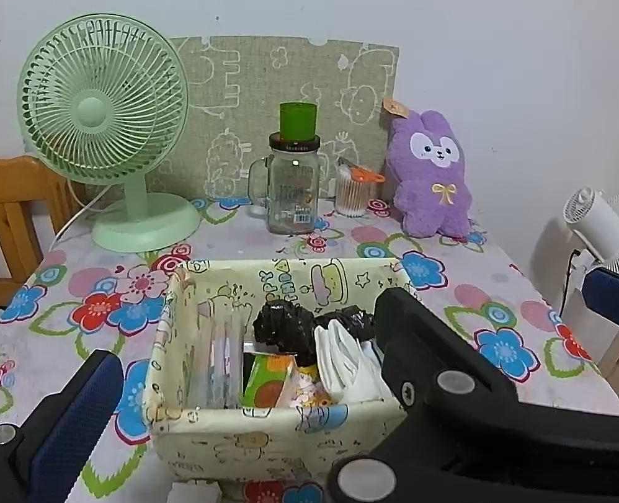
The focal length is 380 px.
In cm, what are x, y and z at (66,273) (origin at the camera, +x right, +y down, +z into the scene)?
(-32.9, 3.2, 44.3)

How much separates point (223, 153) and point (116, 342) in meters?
0.397

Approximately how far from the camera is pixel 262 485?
24.5cm

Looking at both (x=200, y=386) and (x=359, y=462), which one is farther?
(x=200, y=386)

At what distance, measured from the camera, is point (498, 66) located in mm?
612

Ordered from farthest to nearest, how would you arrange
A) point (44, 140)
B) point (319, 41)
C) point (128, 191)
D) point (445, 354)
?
point (319, 41)
point (128, 191)
point (44, 140)
point (445, 354)

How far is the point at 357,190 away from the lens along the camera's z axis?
0.615 m

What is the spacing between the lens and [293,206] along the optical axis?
54.3 cm

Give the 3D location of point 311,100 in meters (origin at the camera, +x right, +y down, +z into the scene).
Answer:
(0.007, -0.257, 0.615)

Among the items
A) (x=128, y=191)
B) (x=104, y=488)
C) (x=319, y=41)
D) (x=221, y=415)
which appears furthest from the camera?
(x=319, y=41)

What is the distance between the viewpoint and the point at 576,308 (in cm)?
74.6

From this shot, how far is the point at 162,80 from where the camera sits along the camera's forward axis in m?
0.375

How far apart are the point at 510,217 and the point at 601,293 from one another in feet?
2.452

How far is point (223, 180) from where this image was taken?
66.7 centimetres

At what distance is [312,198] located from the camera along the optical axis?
547mm

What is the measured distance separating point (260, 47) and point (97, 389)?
0.598 metres

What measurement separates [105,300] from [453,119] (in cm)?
65.4

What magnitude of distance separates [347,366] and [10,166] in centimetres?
68.9

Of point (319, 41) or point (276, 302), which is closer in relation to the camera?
point (276, 302)

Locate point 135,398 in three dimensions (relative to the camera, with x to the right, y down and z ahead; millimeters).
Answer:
(-153, 133, 298)

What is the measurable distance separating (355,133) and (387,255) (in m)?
0.245

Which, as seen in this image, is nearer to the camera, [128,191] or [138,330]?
[138,330]

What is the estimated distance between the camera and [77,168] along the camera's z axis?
40.1cm
